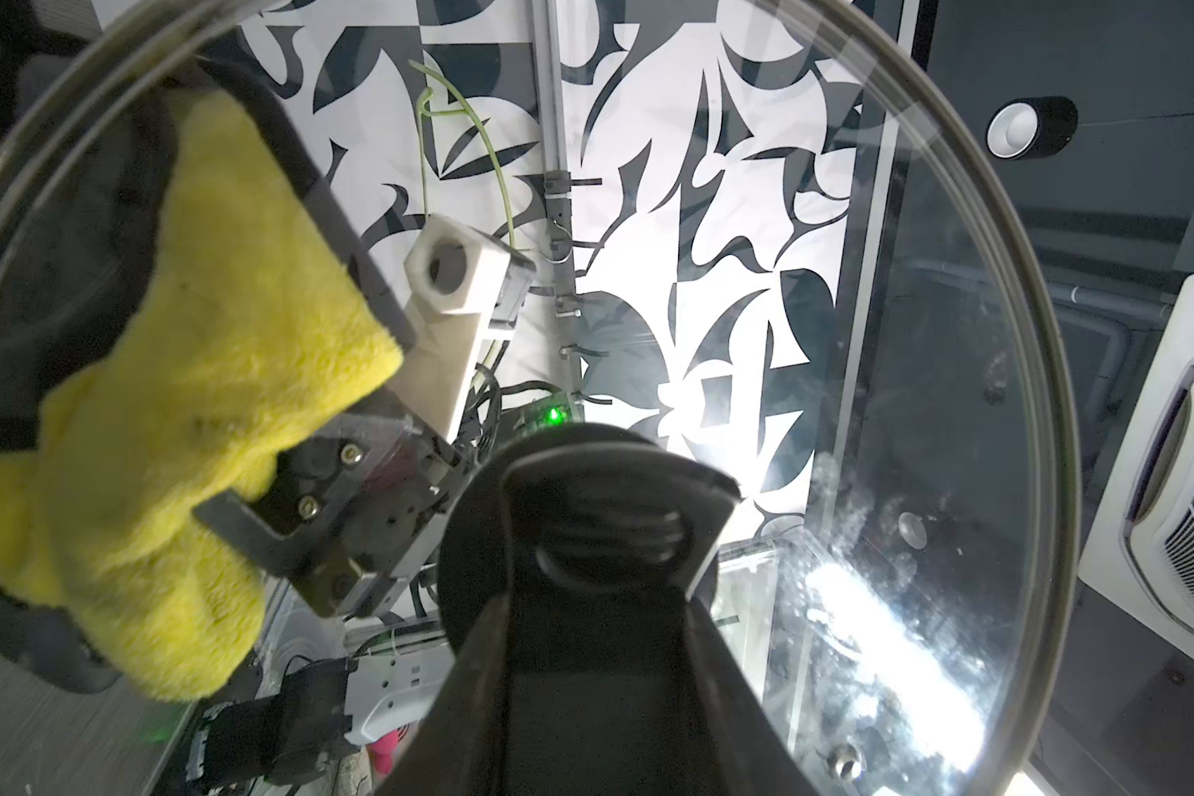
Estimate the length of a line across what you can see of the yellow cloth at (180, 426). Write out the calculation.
Physical span ≈ 10.1 cm
Edge pixels: (72, 616), (304, 210)
Span in pixels = √((304 − 72)² + (616 − 210)²) = 468 px
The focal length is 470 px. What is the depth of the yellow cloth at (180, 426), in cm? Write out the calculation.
Distance = focal length × physical span ÷ span in pixels = 470 × 10.1 ÷ 468 = 10.1 cm
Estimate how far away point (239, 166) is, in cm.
10.4
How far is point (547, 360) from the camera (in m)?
0.727
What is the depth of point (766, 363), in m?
0.811
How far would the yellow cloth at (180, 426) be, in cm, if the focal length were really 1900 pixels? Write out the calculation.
Distance = focal length × physical span ÷ span in pixels = 1900 × 10.1 ÷ 468 = 41.0 cm
